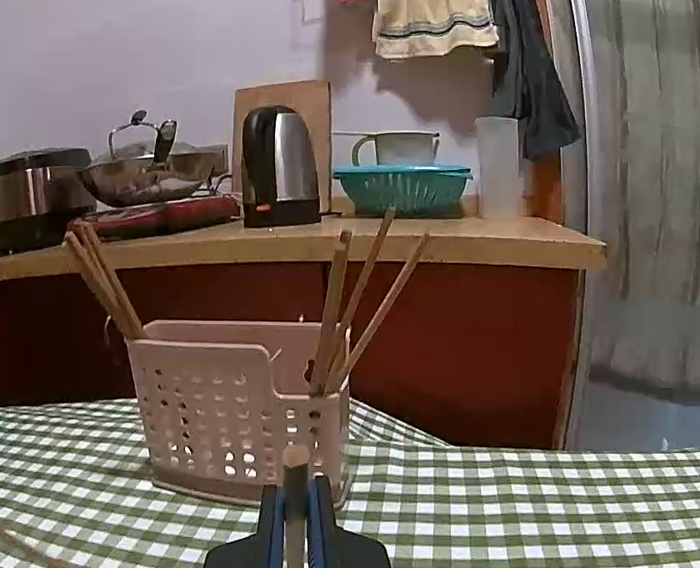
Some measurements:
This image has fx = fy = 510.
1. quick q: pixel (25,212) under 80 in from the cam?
Yes
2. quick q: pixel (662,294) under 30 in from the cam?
No
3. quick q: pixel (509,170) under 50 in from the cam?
Yes
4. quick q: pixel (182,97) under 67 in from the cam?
Yes
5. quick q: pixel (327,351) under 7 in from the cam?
No
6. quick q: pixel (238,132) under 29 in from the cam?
No
